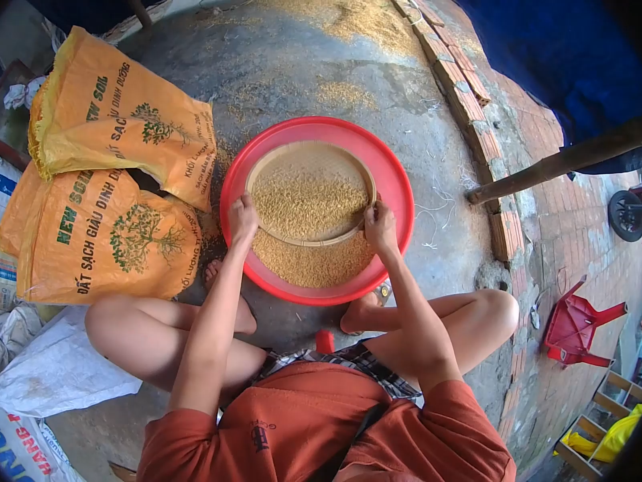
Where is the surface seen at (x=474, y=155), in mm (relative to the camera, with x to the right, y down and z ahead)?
(584, -319, 761)

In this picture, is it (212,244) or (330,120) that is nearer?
(330,120)

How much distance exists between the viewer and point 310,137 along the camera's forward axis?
0.60m

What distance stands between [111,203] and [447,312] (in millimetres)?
676

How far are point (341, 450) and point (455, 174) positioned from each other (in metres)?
0.87

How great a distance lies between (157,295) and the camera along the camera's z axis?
49.2cm

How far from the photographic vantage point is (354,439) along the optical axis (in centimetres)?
19.9

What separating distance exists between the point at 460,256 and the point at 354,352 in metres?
0.51

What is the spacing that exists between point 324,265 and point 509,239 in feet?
2.13

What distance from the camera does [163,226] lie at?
477 mm

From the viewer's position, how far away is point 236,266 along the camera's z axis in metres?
0.40

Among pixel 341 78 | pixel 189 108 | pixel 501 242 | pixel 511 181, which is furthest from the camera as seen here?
pixel 341 78

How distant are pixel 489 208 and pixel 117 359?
1.09 m

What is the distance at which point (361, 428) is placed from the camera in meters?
0.22

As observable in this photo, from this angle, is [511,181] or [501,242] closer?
[511,181]

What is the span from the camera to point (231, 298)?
0.38 m

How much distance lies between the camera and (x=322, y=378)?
31.8cm

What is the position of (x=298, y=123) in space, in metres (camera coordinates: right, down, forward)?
(-0.057, -0.307, 0.592)

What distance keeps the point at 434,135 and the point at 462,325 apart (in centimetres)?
70.9

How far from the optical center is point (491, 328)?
0.33 m

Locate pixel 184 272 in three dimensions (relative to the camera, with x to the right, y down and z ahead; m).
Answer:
(-0.354, 0.082, 0.570)

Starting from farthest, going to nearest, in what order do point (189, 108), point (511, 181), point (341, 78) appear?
1. point (341, 78)
2. point (189, 108)
3. point (511, 181)

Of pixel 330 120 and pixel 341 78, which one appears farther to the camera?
pixel 341 78
